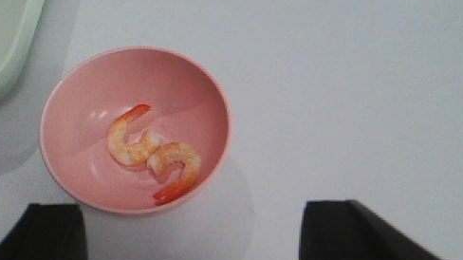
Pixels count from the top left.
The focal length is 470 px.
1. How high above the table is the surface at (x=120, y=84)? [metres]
Its height is 0.035 m.
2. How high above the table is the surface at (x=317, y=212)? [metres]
Its height is 0.248 m.
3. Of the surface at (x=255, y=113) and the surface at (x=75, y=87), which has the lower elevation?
The surface at (x=255, y=113) is lower.
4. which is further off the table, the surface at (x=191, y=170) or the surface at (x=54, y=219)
The surface at (x=54, y=219) is higher.
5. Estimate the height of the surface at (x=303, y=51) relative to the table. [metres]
It's 0.000 m up.
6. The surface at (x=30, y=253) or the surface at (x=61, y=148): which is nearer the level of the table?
The surface at (x=61, y=148) is lower.
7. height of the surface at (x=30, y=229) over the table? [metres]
It's 0.251 m up.
